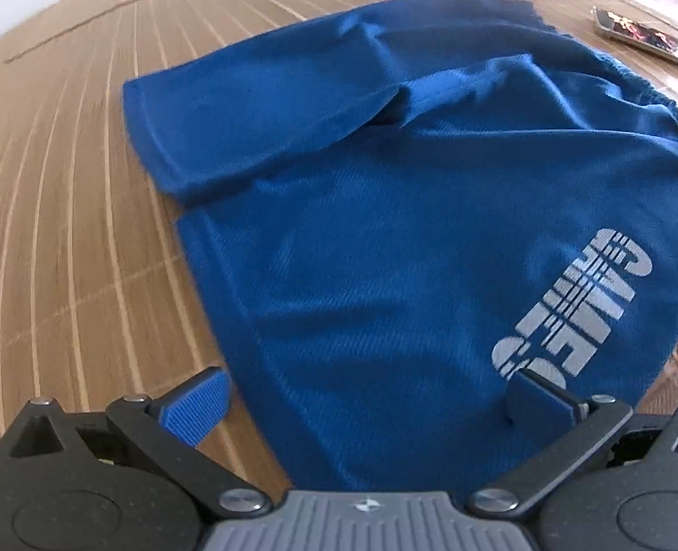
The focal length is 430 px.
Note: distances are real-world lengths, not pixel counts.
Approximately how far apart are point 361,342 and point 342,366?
0.038 ft

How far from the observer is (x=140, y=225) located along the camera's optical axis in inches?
8.35

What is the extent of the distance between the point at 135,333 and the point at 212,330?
0.04 m

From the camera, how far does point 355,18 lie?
1.049ft

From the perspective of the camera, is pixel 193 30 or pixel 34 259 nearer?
pixel 34 259

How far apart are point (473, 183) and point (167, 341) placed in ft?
0.52

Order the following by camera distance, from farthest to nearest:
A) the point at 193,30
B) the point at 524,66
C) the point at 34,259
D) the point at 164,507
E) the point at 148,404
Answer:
the point at 193,30 > the point at 524,66 > the point at 34,259 > the point at 148,404 > the point at 164,507

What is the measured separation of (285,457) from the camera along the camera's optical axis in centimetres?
13.8

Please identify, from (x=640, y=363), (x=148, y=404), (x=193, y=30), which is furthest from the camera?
(x=193, y=30)

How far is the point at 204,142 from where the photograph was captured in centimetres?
24.8

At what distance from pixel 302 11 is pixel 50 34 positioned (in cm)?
60.1

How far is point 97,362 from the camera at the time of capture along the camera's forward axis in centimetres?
16.7

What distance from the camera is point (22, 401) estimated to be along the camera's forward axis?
15.7cm

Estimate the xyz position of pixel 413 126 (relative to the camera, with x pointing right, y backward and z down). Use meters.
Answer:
(0.040, -0.226, -0.083)

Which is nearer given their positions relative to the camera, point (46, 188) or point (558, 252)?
point (558, 252)

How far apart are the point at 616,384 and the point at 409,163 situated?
144 millimetres

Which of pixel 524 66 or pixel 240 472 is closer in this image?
pixel 240 472

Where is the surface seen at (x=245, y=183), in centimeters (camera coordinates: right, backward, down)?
(-4.9, -21.7, -4.8)

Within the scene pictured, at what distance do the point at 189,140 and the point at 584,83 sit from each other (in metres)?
0.28

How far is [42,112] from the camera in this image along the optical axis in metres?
0.34

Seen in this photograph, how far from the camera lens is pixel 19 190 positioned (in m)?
0.26

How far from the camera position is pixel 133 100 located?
303mm

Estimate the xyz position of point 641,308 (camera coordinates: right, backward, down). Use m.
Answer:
(0.128, -0.150, 0.014)
